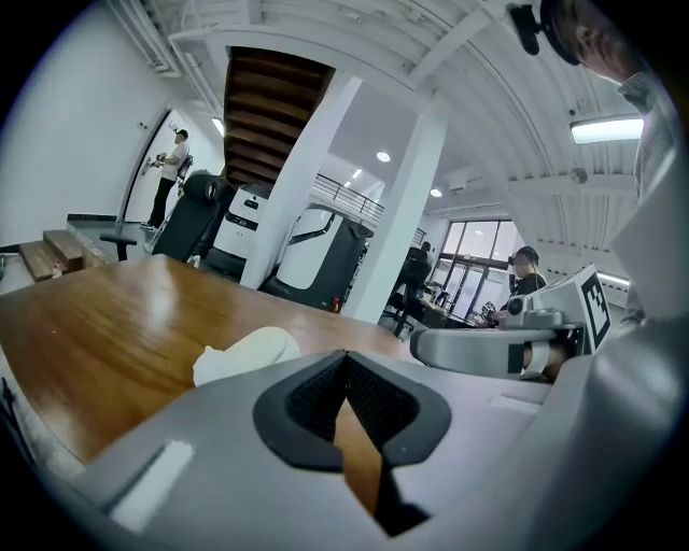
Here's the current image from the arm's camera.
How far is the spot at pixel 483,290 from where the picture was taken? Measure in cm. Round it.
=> about 510cm
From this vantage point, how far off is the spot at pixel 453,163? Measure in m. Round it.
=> about 4.05m
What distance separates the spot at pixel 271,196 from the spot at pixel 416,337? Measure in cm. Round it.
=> about 127cm
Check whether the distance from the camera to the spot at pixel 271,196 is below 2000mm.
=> yes
